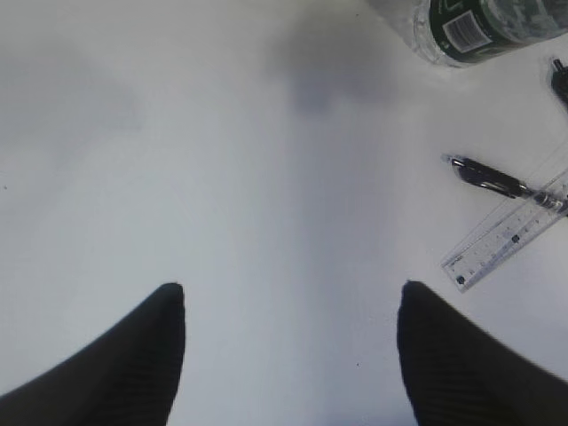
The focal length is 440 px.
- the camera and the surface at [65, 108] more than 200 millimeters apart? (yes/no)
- yes
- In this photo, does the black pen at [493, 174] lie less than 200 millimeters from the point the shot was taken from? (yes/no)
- no
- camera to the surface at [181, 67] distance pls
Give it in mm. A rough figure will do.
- around 287 millimeters
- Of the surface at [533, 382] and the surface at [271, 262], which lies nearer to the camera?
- the surface at [533, 382]
